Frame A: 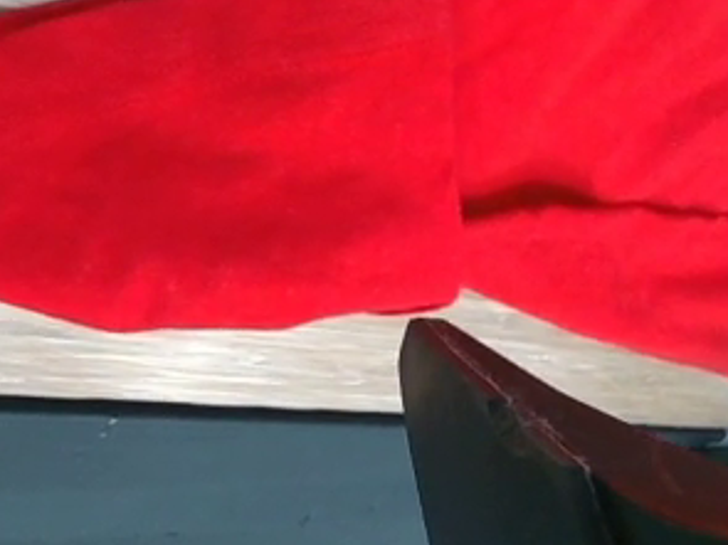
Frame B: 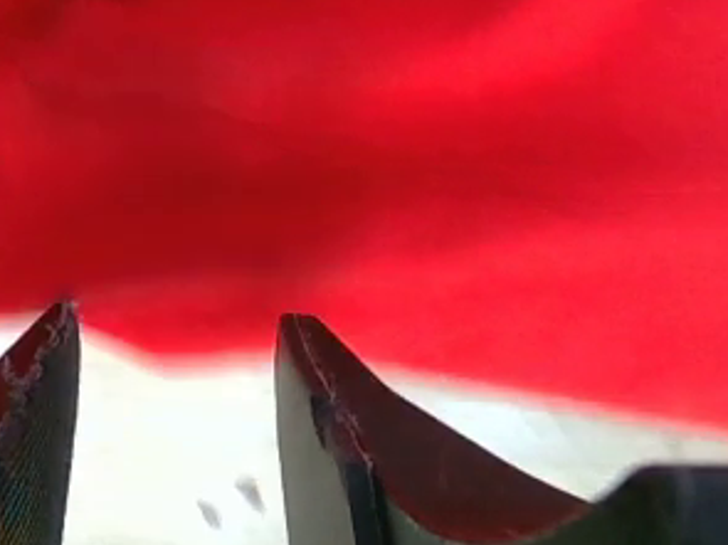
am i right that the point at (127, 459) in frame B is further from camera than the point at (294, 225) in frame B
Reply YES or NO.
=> YES
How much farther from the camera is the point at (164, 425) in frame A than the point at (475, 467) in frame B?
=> 0.215 m
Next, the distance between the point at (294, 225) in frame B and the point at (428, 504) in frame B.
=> 0.090 m
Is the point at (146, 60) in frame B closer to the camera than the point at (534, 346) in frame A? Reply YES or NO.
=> YES
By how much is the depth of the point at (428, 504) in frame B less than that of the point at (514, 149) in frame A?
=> 0.191 m
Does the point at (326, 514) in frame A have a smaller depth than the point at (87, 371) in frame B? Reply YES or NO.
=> NO
